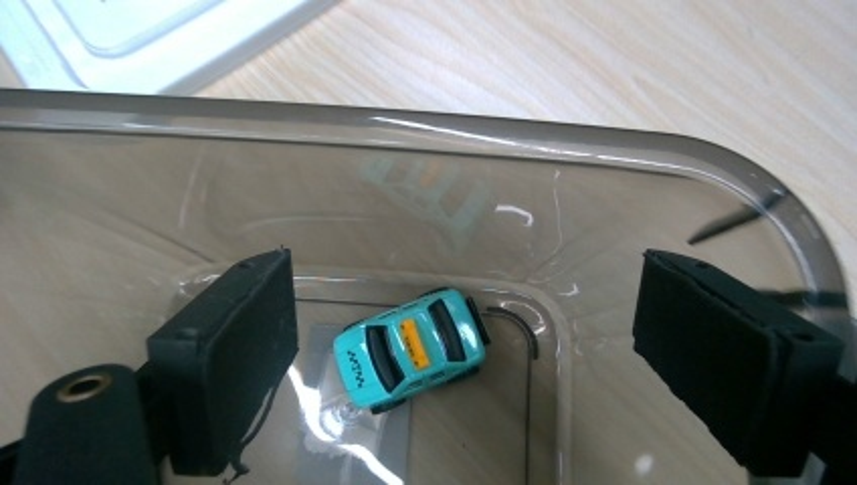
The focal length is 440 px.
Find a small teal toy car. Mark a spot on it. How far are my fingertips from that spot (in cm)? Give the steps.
Where the fingertips would meet: at (462, 267), depth ≈ 11.2 cm
Small teal toy car: at (411, 348), depth ≈ 18.0 cm
Ahead = object depth - fingertip depth = 18.0 - 11.2 = 6.8 cm
Right of the fingertips ≈ -1.6 cm
Down from the fingertips ≈ 3.7 cm
Total distance = sqrt(ahead^2 + right^2 + down^2) = sqrt(6.8^2 + (-1.6)^2 + 3.7^2) = 7.9 cm
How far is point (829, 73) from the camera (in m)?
0.251
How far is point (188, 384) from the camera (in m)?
0.063
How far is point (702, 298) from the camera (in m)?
0.077
